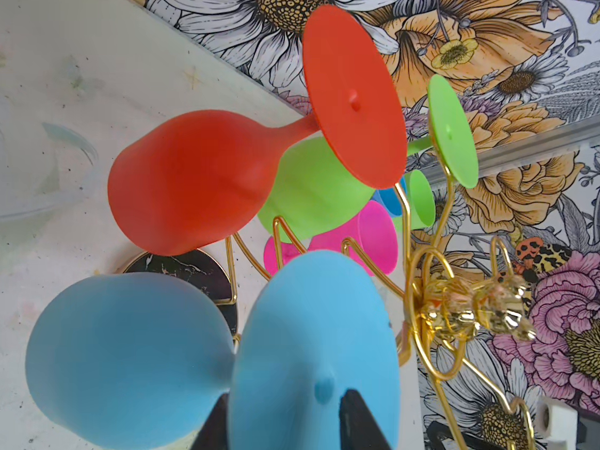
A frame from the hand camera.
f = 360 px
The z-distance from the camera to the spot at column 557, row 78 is 595 mm.
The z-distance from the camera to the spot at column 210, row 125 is 193 mm.
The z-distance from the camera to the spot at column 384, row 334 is 130 mm.
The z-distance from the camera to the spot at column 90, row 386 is 151 mm.
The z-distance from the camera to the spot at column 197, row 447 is 75 mm.
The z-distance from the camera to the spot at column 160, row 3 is 455 mm.
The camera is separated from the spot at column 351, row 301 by 118 mm.
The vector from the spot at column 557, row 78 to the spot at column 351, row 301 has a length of 674 mm.
